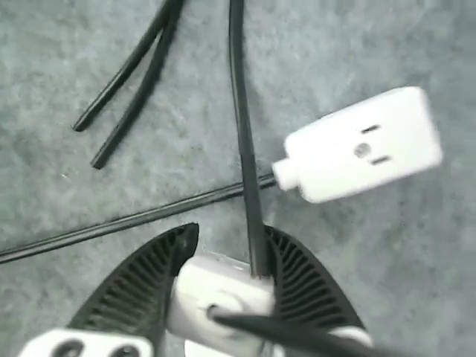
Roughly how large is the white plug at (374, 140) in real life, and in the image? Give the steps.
Actual size ≈ 6.2 cm
Edges: (275, 175), (431, 121)
Size in pixels = √((431 − 275)² + (175 − 121)²) = 165 px
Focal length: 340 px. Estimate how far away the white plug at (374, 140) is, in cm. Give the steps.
Depth = focal length × actual size / size in pixels = 340 × 6.2 / 165 = 12.8 cm
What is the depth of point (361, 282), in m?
0.165
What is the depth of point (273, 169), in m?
0.157
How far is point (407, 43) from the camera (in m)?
0.145
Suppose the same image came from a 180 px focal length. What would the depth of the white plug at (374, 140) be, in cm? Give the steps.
Depth = focal length × actual size / size in pixels = 180 × 6.2 / 165 = 6.8 cm
